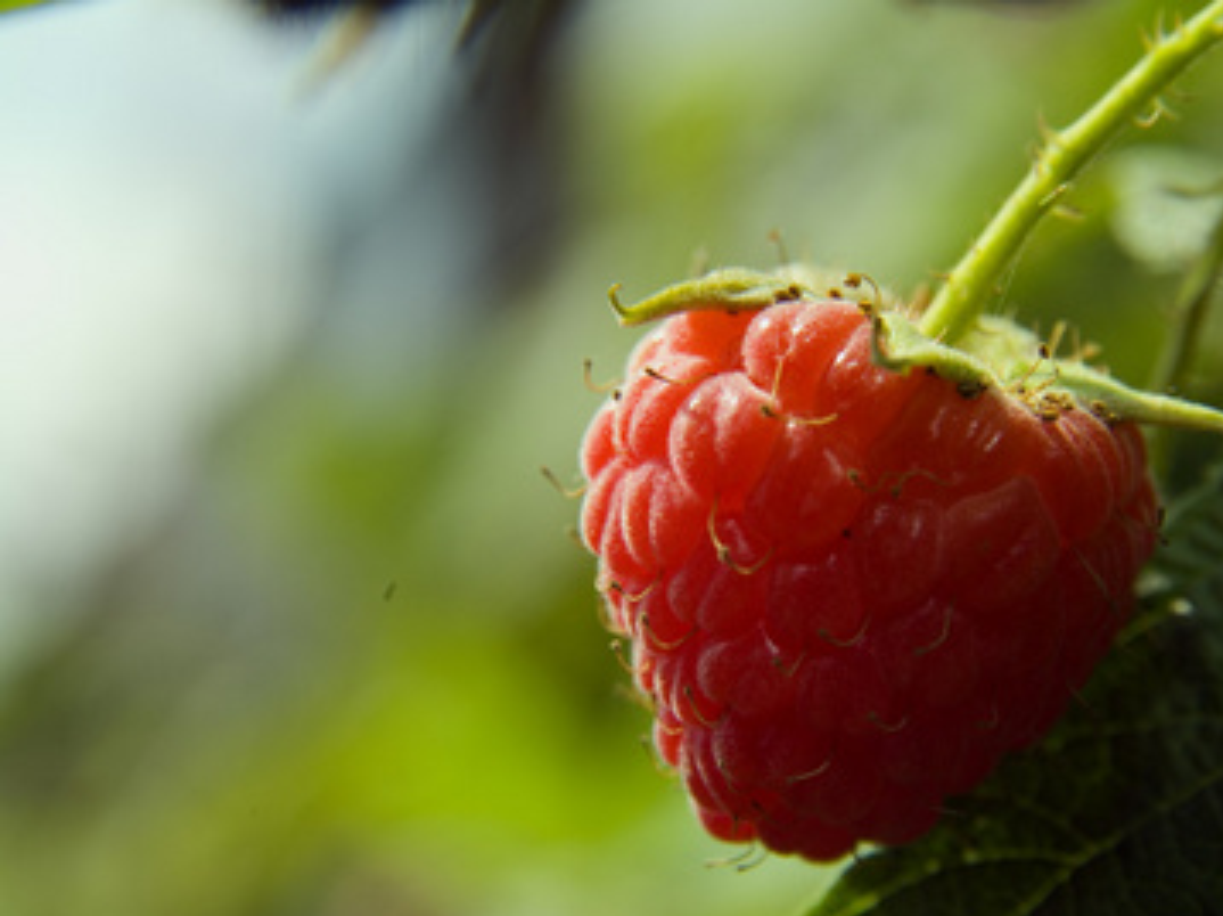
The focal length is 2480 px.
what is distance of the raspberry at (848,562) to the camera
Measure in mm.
81mm.
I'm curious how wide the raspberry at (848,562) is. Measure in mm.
18mm.
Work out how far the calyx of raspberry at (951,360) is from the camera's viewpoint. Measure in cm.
8.0cm.
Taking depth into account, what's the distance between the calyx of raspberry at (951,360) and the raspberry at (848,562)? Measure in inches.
0.3in.
